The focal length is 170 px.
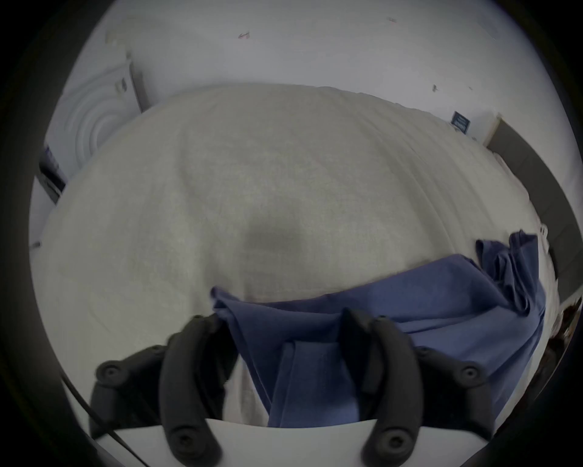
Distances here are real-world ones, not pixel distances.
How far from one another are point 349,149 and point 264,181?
0.131 m

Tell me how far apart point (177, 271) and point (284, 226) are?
0.313ft

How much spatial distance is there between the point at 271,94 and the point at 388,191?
1.463 feet

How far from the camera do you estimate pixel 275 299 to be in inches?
4.36

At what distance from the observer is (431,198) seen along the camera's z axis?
0.173 metres

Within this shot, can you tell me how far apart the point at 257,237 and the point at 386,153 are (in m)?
0.229

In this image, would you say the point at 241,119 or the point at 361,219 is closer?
the point at 361,219

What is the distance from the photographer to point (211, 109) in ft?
1.007

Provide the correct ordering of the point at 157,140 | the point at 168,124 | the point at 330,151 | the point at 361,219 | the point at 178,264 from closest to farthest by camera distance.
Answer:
the point at 178,264, the point at 361,219, the point at 330,151, the point at 157,140, the point at 168,124

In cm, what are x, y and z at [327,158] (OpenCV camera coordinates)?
(4.3, -9.2, 19.4)

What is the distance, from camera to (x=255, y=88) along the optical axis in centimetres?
45.5

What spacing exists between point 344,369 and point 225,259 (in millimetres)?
124

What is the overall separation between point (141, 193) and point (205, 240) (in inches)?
5.25

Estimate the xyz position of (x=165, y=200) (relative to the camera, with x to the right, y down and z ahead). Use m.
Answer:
(-0.136, -0.037, 0.152)

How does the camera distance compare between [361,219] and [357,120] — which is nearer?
[361,219]

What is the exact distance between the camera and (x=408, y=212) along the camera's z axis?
15.6 centimetres

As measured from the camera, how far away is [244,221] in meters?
0.142

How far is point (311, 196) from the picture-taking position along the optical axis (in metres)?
0.159

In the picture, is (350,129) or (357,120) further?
(357,120)

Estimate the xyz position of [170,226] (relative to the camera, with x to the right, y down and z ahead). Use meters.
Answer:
(-0.114, -0.007, 0.136)

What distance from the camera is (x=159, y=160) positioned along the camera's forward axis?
0.634 feet

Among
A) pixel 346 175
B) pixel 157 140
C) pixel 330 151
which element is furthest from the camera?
pixel 157 140

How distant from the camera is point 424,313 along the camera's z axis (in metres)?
0.121
